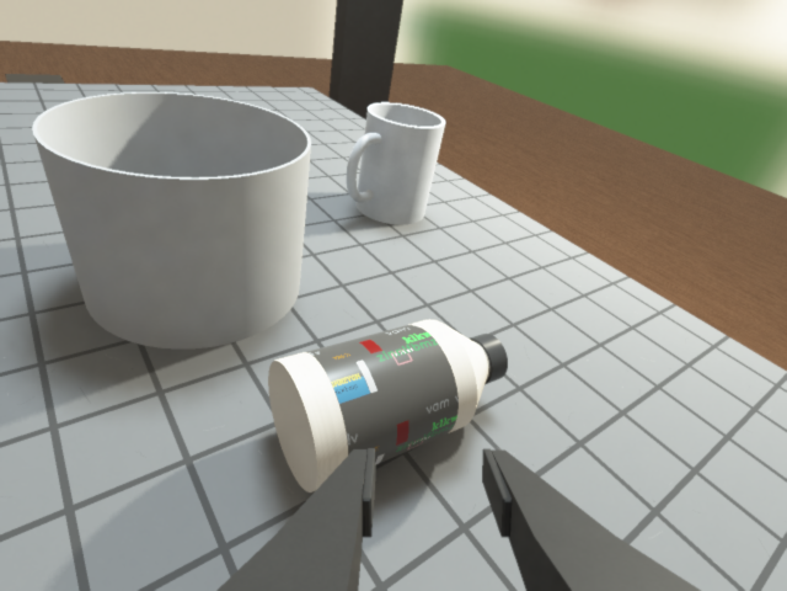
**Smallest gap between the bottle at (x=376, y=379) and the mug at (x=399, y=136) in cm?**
Around 20.8 centimetres

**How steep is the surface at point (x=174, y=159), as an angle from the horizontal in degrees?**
Around 89 degrees

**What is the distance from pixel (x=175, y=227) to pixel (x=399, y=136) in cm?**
Around 25.3 centimetres

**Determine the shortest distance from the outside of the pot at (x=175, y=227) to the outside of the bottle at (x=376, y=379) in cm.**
Around 6.9 centimetres

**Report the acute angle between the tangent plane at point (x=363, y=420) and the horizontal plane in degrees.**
Around 51 degrees

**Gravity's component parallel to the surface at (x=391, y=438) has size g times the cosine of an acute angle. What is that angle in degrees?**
Around 13 degrees

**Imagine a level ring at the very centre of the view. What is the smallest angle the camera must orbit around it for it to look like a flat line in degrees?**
Around 35 degrees

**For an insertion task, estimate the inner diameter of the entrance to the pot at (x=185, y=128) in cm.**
Around 15.1 centimetres

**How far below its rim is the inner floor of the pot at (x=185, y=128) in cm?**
Around 11.2 centimetres

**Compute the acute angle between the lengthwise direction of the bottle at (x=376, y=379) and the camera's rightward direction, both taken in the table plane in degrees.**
Around 31 degrees

